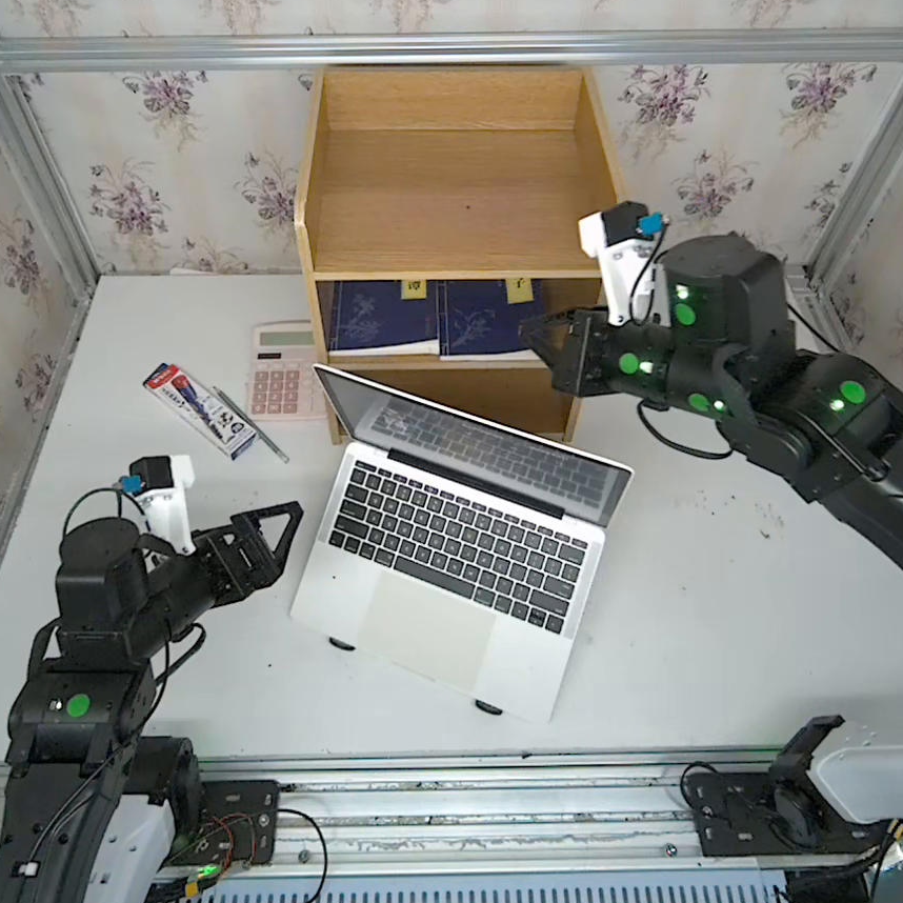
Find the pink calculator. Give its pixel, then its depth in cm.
(287, 381), 106.9 cm
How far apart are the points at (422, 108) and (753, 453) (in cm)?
60.2
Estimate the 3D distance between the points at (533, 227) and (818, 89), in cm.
52.2
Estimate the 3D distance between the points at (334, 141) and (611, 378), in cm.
51.2
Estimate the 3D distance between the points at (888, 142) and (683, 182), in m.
0.28
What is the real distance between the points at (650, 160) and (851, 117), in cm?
27.2
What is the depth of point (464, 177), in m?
0.89
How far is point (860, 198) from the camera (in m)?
1.15
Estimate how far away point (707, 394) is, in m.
0.52
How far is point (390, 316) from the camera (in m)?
0.93
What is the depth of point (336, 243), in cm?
81.1
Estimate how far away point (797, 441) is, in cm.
45.2
